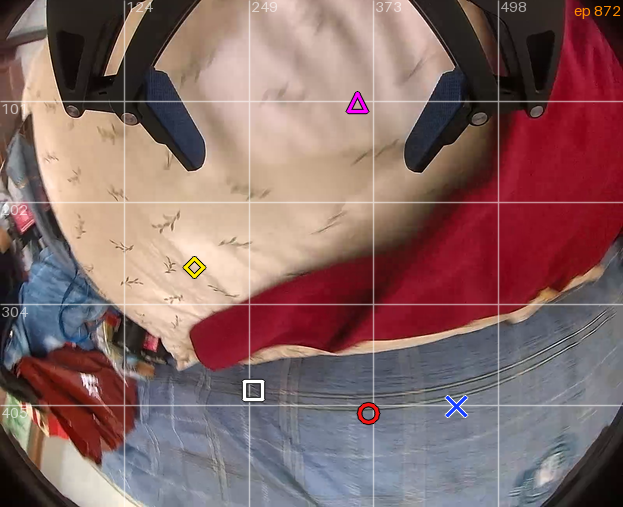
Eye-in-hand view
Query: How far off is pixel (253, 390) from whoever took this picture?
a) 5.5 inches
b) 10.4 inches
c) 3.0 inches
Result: b) 10.4 inches
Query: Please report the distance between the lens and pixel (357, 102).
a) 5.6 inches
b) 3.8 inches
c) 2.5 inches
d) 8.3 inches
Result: b) 3.8 inches
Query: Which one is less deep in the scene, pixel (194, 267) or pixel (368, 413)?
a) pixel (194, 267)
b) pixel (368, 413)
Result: a) pixel (194, 267)
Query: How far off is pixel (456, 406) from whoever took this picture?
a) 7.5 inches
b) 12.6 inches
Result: a) 7.5 inches
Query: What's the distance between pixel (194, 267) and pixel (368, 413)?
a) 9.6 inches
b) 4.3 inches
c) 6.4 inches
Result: a) 9.6 inches
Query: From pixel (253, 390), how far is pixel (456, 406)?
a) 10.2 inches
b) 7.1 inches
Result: a) 10.2 inches
